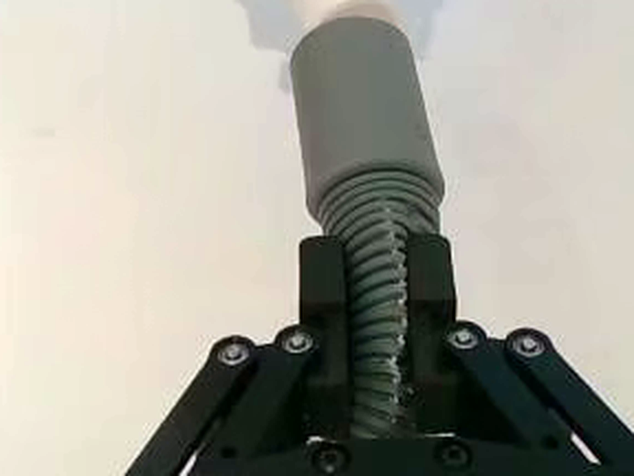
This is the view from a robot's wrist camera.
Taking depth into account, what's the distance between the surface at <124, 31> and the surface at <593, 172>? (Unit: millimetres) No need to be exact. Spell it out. Two hundred twelve millimetres
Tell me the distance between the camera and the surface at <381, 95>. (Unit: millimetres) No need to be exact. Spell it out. One hundred ninety millimetres
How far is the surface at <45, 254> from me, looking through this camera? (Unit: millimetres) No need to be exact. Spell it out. Two hundred eighty-two millimetres
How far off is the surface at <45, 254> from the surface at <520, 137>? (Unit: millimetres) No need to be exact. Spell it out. Two hundred eight millimetres
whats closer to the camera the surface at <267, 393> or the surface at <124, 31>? The surface at <267, 393>
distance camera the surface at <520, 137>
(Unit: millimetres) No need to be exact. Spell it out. Three hundred seventy-eight millimetres
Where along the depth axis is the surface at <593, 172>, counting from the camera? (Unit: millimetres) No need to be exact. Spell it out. Three hundred seventy-one millimetres
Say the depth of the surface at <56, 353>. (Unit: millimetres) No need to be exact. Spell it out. Two hundred fifty-six millimetres
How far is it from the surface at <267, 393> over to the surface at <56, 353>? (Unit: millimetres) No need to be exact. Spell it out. One hundred twenty-eight millimetres
